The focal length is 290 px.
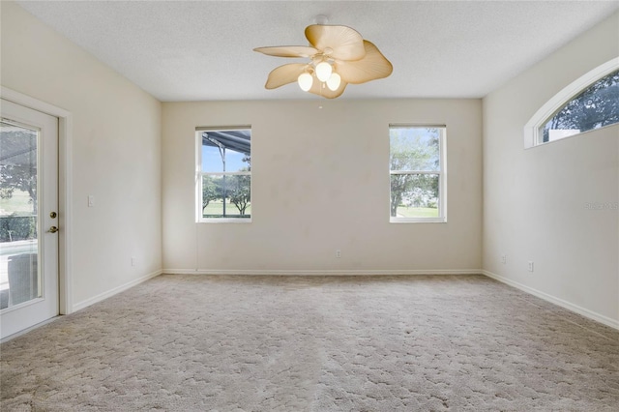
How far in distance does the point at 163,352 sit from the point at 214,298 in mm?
1268

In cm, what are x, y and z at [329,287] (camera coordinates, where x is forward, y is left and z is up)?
(385, -27, -109)

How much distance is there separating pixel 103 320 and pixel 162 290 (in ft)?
3.17

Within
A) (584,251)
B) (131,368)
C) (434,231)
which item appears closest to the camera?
(131,368)

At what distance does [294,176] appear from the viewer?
4543 mm

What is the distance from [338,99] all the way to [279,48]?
251 centimetres

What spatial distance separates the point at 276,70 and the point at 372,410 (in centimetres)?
258

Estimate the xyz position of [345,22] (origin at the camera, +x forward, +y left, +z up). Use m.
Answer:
(2.61, -0.33, 1.66)

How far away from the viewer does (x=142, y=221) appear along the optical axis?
163 inches

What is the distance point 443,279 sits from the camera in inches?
166

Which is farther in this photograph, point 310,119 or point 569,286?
point 310,119

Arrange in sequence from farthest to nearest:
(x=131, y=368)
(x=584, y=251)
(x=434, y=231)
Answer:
(x=434, y=231), (x=584, y=251), (x=131, y=368)

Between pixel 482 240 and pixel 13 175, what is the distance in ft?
18.7

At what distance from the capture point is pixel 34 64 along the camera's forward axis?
2.56m

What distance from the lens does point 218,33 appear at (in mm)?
2756

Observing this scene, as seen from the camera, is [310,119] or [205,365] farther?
[310,119]

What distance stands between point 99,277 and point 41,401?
1972mm

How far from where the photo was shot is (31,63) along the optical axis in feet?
8.32

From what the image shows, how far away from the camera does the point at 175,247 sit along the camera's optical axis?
4.65 m

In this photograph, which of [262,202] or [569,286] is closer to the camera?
[569,286]

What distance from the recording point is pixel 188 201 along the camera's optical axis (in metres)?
4.64

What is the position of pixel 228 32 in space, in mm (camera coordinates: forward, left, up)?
(2742, 770, 1656)

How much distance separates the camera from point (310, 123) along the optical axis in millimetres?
4547
